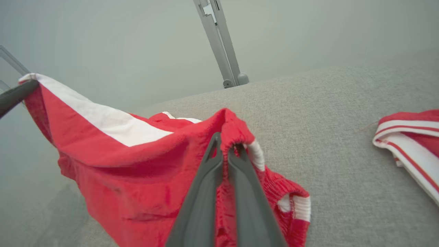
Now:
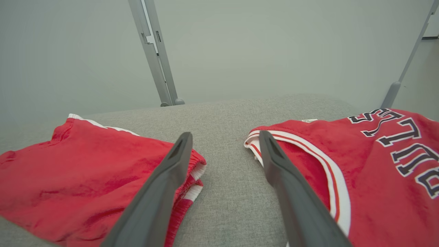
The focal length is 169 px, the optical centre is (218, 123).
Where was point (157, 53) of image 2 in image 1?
[215, 23]
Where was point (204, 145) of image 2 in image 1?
[306, 140]
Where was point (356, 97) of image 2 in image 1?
out of view
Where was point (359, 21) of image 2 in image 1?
out of view
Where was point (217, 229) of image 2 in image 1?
out of view
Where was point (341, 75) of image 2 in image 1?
out of view
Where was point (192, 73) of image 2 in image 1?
[256, 41]
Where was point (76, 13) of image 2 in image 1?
out of view
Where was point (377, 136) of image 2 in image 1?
out of view
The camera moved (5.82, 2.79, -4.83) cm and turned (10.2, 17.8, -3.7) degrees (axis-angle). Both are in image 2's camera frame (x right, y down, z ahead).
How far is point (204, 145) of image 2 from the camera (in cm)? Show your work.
In image 1: (306, 140)
Lens distortion: small
With the camera's turn undone = (306, 140) rotated by (-10.2, -17.8, 3.7) degrees = (247, 172)
Parallax in x = 247 - 204 = 43 px
Pixels from centre = 247 - 218 = 29 px
Depth = (focal length * move right - pixels from centre * move ahead) / parallax = (169 * 5.82 - 29 * (-4.83)) / 43 = (983.58 - (-140.07)) / 43 = 1123.65 / 43 = 26.1 cm
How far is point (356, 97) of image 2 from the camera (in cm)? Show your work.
In image 1: out of view, so can't triangulate
Depth by eye: about 73.0 cm
